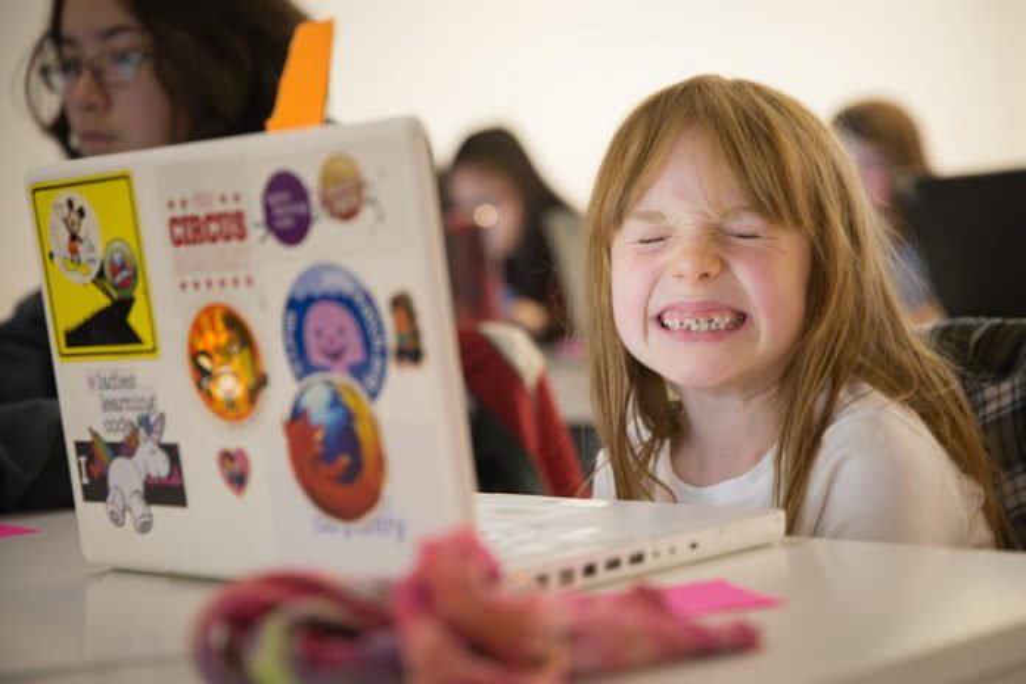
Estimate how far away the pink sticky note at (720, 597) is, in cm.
143.8
